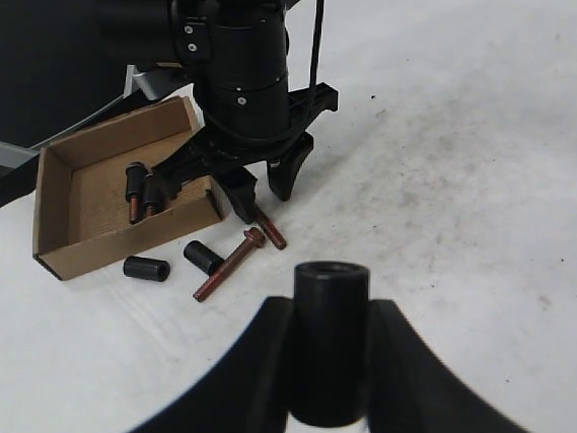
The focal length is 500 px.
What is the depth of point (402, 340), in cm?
9.4
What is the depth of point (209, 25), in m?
0.298
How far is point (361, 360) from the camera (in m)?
0.111
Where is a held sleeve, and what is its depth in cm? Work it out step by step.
Pixel: (330, 354)
Edges: (325, 427), (332, 262)
Span in pixels = sqrt((332 - 325)^2 + (427 - 262)^2) = 165 px
Real span ≈ 3.6 cm
Depth = focal length * real span / span in pixels = 500 * 3.6 / 165 = 10.9 cm
